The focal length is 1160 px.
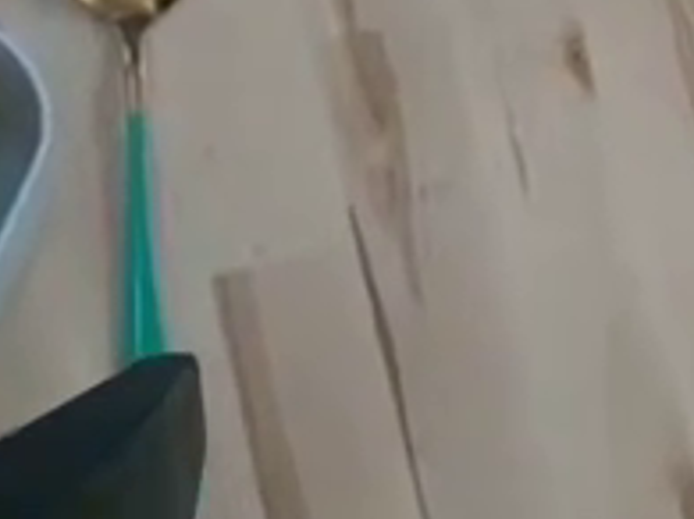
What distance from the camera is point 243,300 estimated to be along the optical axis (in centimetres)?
34.3

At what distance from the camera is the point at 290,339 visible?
1.125 ft

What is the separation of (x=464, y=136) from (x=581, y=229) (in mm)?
47

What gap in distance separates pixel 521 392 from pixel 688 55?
0.13m

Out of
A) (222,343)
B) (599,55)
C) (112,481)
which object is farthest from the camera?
(599,55)

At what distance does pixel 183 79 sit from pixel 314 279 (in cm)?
7.0

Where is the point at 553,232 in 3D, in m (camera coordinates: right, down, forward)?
(0.065, -0.009, 0.359)

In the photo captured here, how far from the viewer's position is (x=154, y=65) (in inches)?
13.69

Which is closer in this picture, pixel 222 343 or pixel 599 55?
pixel 222 343

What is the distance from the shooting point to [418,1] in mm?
362

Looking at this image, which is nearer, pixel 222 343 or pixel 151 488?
pixel 151 488

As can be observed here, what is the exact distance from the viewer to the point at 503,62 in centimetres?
36.4

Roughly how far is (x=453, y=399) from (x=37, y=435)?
26.5cm

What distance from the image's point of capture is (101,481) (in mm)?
86

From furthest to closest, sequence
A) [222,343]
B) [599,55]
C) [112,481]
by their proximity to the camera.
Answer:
[599,55] > [222,343] > [112,481]

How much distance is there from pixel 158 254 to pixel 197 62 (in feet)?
0.19

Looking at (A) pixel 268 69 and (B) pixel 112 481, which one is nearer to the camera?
(B) pixel 112 481

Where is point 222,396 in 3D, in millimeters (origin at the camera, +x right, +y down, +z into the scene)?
(-34, 39, 338)

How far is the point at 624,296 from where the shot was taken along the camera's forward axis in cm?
36.0

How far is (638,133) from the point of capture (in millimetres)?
368

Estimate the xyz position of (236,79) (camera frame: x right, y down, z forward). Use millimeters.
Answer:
(-32, -54, 351)

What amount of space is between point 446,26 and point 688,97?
8.4 centimetres

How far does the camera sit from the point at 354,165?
0.35 m
